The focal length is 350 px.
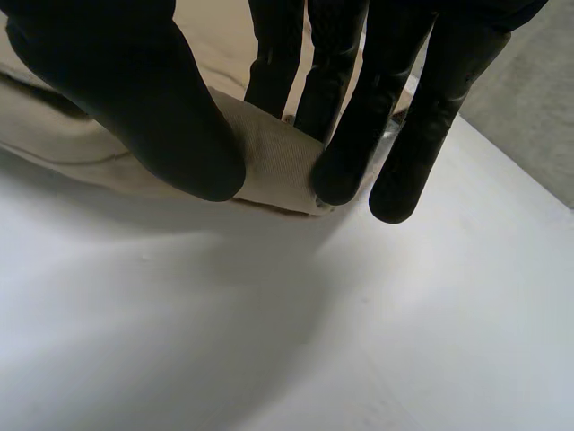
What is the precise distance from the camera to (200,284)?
0.160 meters

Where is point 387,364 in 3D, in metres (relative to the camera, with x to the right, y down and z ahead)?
(0.050, 0.074, 0.171)

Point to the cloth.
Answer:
(269, 157)

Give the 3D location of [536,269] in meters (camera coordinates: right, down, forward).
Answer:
(0.236, 0.053, 0.327)

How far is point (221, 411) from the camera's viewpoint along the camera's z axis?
12.7 cm

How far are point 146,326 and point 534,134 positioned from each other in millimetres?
631

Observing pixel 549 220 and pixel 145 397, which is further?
pixel 549 220

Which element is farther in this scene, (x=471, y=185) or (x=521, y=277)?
(x=471, y=185)

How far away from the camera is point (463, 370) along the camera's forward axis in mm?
191

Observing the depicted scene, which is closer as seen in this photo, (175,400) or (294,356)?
(175,400)

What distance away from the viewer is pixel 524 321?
0.834 feet

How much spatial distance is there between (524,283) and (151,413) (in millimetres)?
304

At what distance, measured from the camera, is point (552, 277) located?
0.334 m

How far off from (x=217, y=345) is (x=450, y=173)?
0.347 meters

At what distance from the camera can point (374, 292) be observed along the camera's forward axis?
0.202 m

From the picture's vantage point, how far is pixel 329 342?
166mm

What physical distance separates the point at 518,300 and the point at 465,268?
2.08 inches

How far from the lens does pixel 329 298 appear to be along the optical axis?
0.184 m
